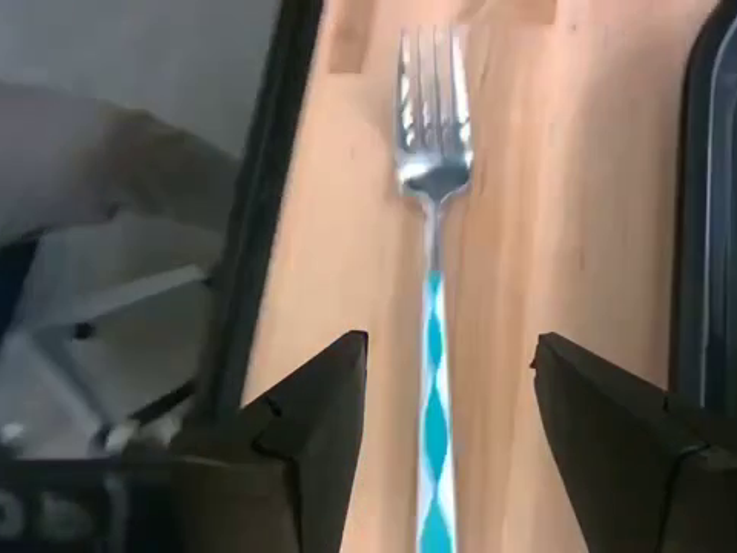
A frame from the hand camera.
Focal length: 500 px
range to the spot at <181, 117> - 1.227 m.
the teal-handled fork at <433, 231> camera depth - 0.176 m.
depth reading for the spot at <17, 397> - 1.199 m.
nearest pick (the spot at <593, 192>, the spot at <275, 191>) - The spot at <593, 192>.
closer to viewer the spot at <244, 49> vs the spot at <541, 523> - The spot at <541, 523>.
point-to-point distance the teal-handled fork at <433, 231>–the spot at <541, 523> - 0.100 m.
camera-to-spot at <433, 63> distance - 0.190 m.
